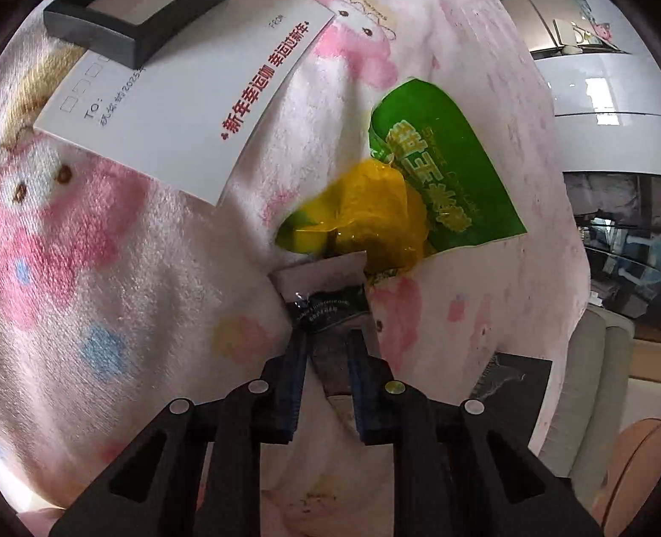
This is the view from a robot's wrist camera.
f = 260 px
The distance from the surface at (482, 277) to the surface at (546, 221) is 30.9 centimetres.
In camera coordinates, the surface at (452, 315) has a depth of 15.7 centimetres.
The direct distance between the surface at (380, 455) and the surface at (355, 449) works out to 3.0 centimetres.
